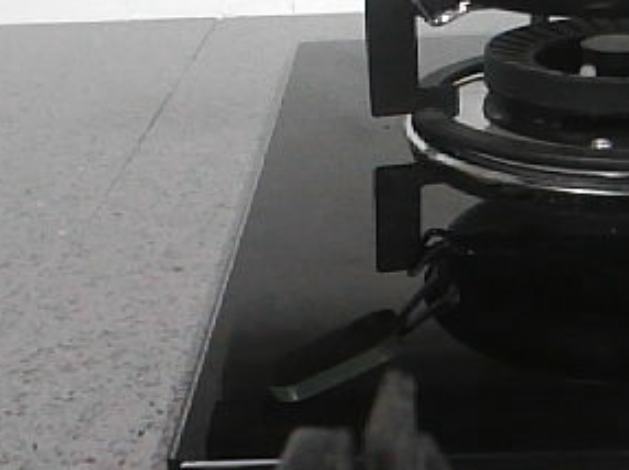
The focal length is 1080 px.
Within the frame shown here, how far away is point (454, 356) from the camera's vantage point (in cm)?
28.8

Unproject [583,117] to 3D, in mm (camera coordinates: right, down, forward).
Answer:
(101, -44, 401)

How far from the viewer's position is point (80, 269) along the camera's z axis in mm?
365

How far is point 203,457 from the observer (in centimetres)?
25.3

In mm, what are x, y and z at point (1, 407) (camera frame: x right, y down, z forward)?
(-82, 45, 288)

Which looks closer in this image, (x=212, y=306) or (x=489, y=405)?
(x=489, y=405)

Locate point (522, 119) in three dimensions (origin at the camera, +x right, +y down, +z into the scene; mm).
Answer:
(82, -45, 420)

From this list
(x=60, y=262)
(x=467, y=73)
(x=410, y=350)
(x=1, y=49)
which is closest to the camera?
(x=410, y=350)

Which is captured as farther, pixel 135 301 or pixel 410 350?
pixel 135 301

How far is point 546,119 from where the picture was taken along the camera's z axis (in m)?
0.411

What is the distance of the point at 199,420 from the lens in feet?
0.880

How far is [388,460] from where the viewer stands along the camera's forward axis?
0.108 metres

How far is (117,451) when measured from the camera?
26.4cm

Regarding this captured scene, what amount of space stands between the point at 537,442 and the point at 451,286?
0.273 feet

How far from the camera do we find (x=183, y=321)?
32.5cm

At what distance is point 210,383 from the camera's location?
0.284 m

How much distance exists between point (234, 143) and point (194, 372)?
19.9 centimetres

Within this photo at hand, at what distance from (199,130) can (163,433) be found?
250mm

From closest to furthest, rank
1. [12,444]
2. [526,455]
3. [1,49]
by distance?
[526,455] → [12,444] → [1,49]

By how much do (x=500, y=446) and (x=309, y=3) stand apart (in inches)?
20.04

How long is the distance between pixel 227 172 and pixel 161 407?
0.177 m

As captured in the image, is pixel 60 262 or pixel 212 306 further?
pixel 60 262

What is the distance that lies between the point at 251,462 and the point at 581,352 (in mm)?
96
